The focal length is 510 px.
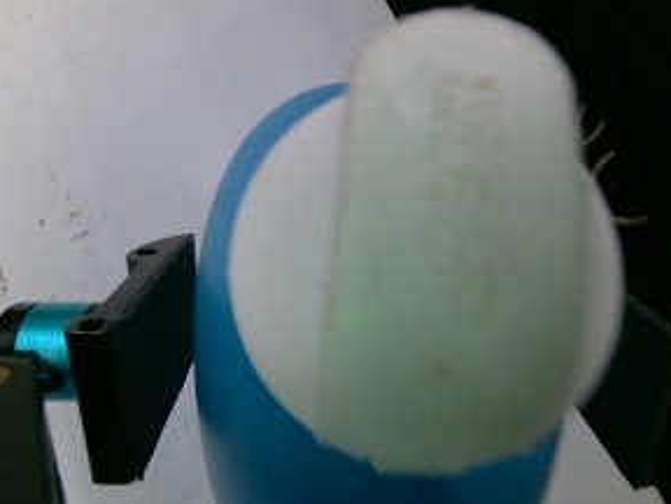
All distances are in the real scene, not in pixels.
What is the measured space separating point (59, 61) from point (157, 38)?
0.050 metres

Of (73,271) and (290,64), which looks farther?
(290,64)

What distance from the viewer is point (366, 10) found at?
0.265m

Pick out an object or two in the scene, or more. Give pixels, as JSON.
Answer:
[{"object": "blue bottle", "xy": [257, 477]}, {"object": "white cap", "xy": [457, 243]}]

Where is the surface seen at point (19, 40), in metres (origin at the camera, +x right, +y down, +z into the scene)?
(-0.161, -0.107, 0.252)

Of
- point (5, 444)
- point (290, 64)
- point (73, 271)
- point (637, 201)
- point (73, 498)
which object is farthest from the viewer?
point (637, 201)

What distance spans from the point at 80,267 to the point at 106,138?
64mm

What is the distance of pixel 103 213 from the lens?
23.6 centimetres

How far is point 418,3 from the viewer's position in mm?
277

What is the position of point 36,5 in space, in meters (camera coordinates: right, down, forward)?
(-0.155, -0.127, 0.257)

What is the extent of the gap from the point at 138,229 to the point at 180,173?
0.109ft

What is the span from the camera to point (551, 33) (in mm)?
315

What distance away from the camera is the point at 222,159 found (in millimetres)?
244

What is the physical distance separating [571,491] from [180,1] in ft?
0.983

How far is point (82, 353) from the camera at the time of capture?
0.238 ft

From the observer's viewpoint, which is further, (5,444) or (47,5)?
(47,5)

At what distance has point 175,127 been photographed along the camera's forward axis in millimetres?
247

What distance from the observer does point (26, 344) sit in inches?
3.03
